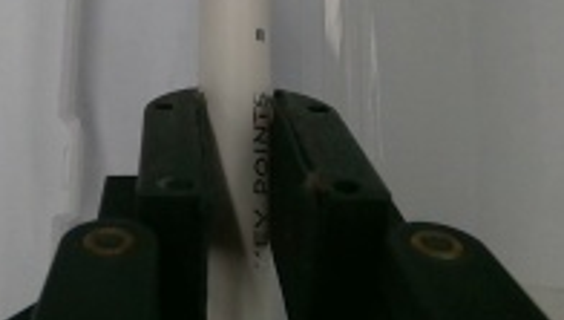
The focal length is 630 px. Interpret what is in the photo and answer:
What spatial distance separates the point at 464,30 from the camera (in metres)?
0.19

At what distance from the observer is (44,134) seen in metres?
0.15

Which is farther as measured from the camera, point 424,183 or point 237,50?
point 424,183

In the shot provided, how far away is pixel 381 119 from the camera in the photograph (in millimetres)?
176

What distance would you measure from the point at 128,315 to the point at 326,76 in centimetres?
12.7

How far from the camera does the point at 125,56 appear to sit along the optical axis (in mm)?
157

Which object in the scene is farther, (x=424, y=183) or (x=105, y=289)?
(x=424, y=183)

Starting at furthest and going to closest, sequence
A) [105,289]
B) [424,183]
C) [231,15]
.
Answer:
[424,183], [231,15], [105,289]

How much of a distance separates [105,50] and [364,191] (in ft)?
0.35

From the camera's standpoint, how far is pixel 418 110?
0.590 ft

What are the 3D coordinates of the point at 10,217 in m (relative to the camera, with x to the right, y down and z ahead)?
(-0.066, 0.014, 0.146)

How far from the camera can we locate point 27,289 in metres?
0.15

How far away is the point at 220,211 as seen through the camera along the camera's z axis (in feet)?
0.29

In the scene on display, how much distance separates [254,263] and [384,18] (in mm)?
110

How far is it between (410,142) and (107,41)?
3.37 inches

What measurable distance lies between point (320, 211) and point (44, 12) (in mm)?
115

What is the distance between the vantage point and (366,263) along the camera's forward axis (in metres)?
0.07

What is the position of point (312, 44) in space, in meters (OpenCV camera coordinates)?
(0.008, -0.031, 0.172)

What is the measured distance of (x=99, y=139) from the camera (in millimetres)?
154

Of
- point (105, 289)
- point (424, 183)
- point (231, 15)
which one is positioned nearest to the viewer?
point (105, 289)

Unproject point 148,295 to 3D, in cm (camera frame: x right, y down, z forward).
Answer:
(-1.2, 1.2, 5.5)

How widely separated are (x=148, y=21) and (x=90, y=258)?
0.11 metres
